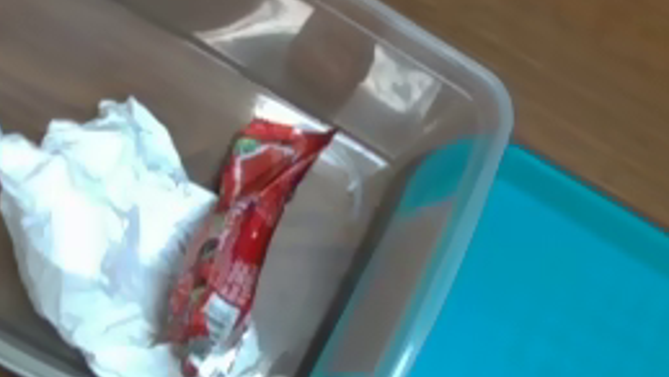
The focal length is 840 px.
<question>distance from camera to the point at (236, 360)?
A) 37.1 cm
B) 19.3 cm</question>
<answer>A</answer>
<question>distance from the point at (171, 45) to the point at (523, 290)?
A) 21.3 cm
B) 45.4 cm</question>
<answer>A</answer>
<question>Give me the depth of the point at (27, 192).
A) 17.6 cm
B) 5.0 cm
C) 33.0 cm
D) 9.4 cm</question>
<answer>C</answer>
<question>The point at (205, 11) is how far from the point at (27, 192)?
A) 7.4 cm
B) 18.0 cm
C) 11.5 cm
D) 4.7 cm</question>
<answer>C</answer>
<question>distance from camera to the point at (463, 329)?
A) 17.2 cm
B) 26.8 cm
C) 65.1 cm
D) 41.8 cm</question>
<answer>D</answer>
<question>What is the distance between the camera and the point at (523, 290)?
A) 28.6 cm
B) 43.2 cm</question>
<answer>B</answer>
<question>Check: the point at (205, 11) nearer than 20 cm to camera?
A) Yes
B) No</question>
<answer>B</answer>
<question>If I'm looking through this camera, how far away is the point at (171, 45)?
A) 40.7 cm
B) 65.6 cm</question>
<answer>A</answer>
